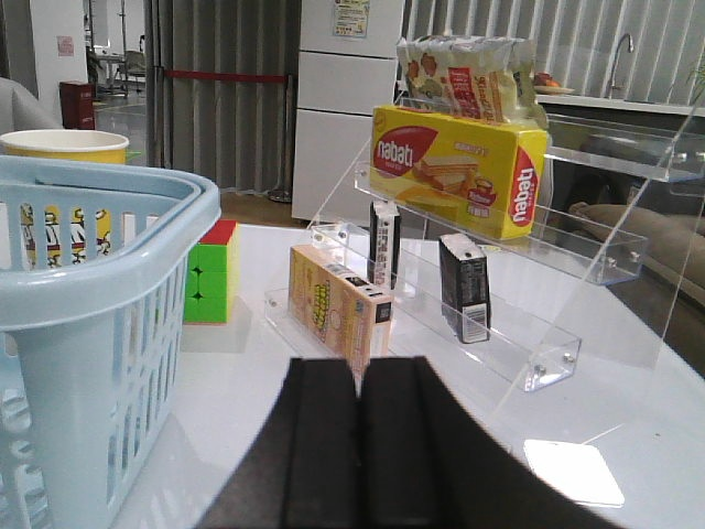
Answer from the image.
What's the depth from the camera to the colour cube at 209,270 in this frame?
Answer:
About 55.4 centimeters.
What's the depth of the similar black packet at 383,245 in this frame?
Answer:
About 49.8 centimeters.
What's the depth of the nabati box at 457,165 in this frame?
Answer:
About 47.8 centimeters.
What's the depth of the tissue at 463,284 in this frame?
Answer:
About 40.3 centimeters.
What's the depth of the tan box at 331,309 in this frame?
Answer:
About 51.3 centimeters.
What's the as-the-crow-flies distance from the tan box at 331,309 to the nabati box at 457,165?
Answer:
About 17.5 centimeters.
